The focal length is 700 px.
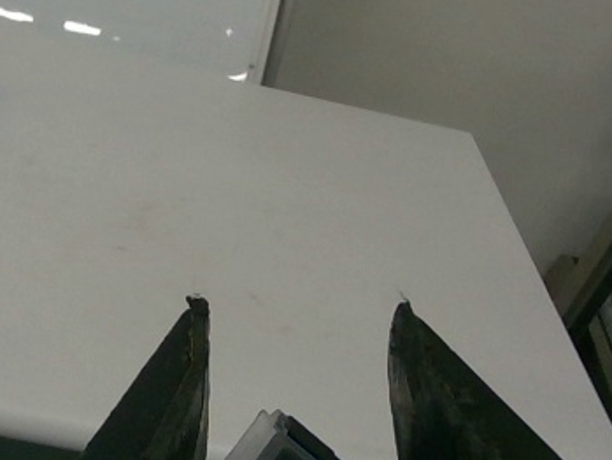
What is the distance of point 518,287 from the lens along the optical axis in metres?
0.636

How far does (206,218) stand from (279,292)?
3.71 inches

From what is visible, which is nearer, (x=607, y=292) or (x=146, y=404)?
(x=146, y=404)

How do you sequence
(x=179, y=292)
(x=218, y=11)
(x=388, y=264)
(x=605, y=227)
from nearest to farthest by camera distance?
(x=179, y=292)
(x=388, y=264)
(x=218, y=11)
(x=605, y=227)

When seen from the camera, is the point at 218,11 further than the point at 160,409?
Yes

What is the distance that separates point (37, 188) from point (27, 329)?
0.485 ft

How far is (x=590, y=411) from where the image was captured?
54.2cm

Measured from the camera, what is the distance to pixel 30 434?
38.9 centimetres

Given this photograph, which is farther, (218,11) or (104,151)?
(218,11)

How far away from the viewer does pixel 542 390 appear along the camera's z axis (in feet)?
1.782

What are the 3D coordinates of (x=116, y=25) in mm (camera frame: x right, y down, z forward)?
(-219, -236, 781)

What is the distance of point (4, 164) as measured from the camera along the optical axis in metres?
0.552

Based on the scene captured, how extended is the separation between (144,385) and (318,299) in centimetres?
46.2

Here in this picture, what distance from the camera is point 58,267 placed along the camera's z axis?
48.3 cm

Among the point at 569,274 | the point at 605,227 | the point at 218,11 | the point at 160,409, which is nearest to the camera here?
the point at 160,409

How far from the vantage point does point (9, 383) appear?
0.401m

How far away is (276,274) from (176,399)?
0.470 m

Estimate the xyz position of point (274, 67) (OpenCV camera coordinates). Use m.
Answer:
(-0.039, -0.193, 0.826)

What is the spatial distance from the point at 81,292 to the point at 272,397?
0.481 ft

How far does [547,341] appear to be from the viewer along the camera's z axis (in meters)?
0.590

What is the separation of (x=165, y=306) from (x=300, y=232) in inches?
6.12

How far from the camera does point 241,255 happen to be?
21.80 inches

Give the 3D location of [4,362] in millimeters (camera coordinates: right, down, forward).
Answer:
(-180, 80, 411)
